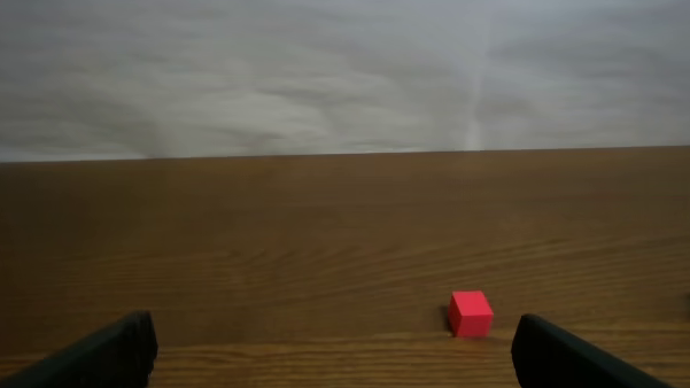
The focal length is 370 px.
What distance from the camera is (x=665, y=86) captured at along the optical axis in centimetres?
63.9

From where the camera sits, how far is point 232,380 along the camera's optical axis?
272 mm

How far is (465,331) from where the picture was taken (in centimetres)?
30.8

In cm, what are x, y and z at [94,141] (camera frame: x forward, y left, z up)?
(60.5, 42.1, 8.8)

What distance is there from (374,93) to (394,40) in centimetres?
8.4

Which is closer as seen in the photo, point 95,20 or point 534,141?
point 95,20

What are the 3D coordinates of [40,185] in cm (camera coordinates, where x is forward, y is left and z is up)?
(54.4, 46.4, 1.3)

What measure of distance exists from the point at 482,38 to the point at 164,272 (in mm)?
550

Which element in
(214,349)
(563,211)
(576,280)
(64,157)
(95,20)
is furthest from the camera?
(64,157)

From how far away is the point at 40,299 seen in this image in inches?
13.44

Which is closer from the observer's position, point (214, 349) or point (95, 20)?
point (214, 349)

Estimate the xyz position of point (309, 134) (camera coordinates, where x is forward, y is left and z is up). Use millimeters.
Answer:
(634, 61, 101)

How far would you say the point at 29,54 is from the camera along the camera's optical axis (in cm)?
53.5

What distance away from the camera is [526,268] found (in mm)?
388

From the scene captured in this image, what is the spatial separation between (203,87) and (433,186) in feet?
1.270

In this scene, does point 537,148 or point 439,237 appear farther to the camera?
point 537,148

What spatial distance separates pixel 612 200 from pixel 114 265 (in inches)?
24.66

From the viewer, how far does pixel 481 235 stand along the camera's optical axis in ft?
1.438

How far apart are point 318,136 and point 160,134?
266 millimetres

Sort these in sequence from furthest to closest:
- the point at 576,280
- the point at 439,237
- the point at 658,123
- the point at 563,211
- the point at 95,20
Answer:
1. the point at 658,123
2. the point at 95,20
3. the point at 563,211
4. the point at 439,237
5. the point at 576,280

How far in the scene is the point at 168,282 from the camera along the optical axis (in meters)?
0.363

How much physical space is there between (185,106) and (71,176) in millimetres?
212

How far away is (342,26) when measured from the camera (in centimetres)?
55.8
